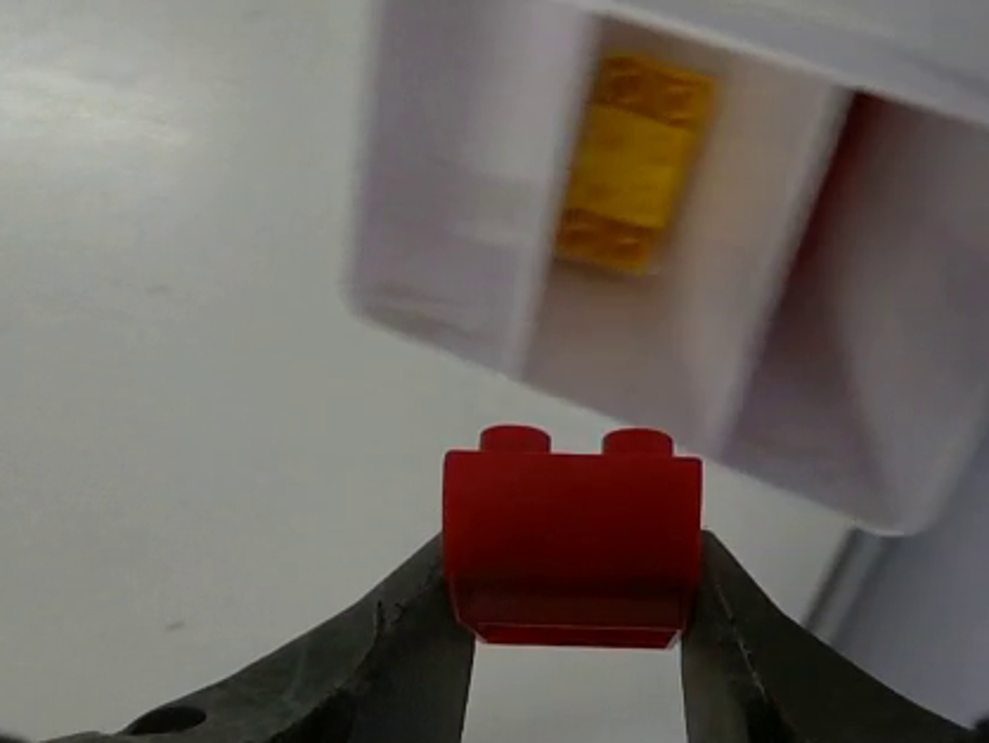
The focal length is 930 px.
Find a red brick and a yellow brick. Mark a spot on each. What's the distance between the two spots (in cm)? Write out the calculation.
Red brick: pixel (571, 543), depth ≈ 11.2 cm
Yellow brick: pixel (637, 162), depth ≈ 28.2 cm
Offset in the image plane ≈ 9.6 cm
Depth offset = 28.2 - 11.2 = 17.0 cm
Distance = √(offset in the image plane² + depth offset²) = √(9.6² + 17.0²) = 19.5 cm
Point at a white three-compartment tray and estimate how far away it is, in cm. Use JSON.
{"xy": [429, 223], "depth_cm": 30.6}
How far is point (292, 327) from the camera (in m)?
0.327
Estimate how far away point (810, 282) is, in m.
0.294
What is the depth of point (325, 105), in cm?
28.8
